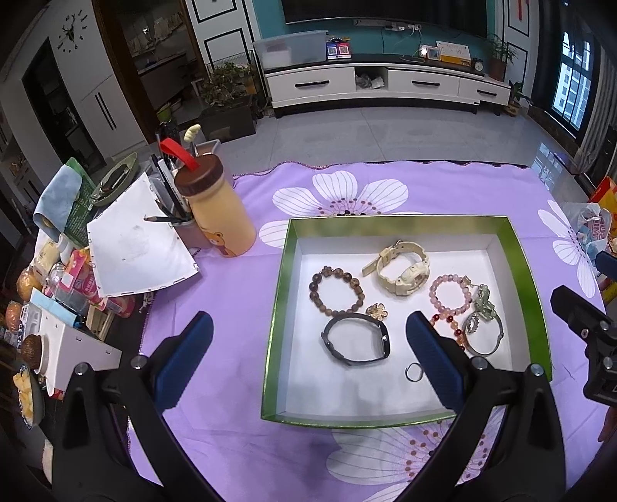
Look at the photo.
(1) For this image, determine the depth of the spot at column 388, row 384. Round it. Reply in plain English.
Solution: By my estimate, the spot at column 388, row 384 is 0.21 m from the camera.
(2) Depth reading at the spot at column 429, row 282? Round it. Reply in plain English.
Solution: From the lens, the spot at column 429, row 282 is about 0.27 m away.
(3) Estimate the camera's range to the spot at column 252, row 160. Round it. Reply in plain English.
Solution: The camera sees the spot at column 252, row 160 at a depth of 1.30 m.
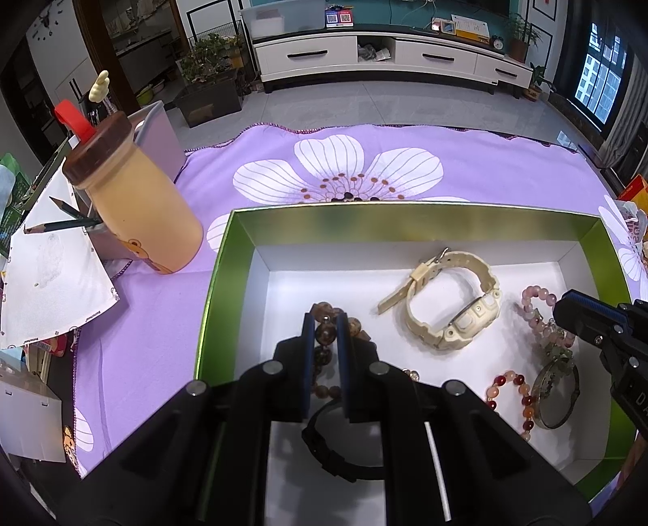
(4) For this image, determine the depth of the spot at column 267, row 104. Round it. Reply in plain English.
Solution: By my estimate, the spot at column 267, row 104 is 1.25 m from the camera.
(5) Depth reading at the spot at column 488, row 217? Round it. Reply in plain English.
Solution: From the lens, the spot at column 488, row 217 is about 0.12 m away.
(6) Estimate the camera's range to the spot at column 187, row 308. Round it. Reply in plain English.
Solution: The camera sees the spot at column 187, row 308 at a depth of 0.18 m.
